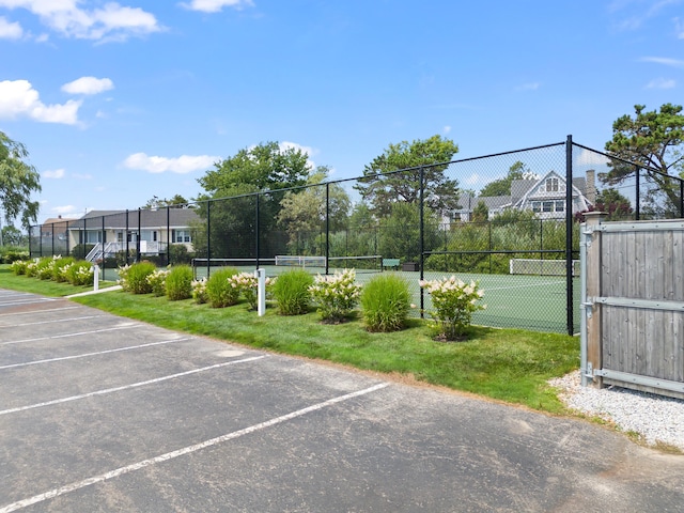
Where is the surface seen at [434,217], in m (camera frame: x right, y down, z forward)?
(2.90, -1.22, 15.98)

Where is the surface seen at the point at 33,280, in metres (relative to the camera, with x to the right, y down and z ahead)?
(-14.07, 1.10, 23.27)

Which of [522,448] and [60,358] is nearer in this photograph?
[522,448]

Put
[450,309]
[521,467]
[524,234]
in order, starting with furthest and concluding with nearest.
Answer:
1. [524,234]
2. [450,309]
3. [521,467]

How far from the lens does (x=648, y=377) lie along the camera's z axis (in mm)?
4844

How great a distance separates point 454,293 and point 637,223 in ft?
8.81

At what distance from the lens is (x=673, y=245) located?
15.5ft

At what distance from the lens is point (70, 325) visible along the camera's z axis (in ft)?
35.5

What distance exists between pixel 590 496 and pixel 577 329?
5022mm

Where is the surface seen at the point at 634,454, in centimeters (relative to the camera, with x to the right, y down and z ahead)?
(217, 147, 379)

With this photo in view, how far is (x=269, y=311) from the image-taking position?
10703 mm

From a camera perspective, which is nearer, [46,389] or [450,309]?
[46,389]

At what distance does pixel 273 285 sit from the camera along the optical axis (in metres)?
10.9

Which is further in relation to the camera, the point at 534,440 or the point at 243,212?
the point at 243,212

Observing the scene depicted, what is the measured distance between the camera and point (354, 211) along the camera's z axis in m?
16.8

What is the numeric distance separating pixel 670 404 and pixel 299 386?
3.67 meters

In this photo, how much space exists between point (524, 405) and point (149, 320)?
8644 millimetres

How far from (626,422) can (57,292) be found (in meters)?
18.6

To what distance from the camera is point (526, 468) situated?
354 cm

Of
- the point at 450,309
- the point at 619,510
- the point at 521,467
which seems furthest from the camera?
the point at 450,309

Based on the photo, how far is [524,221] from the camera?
58.0ft

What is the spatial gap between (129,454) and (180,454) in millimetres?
385

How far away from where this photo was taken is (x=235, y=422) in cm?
457
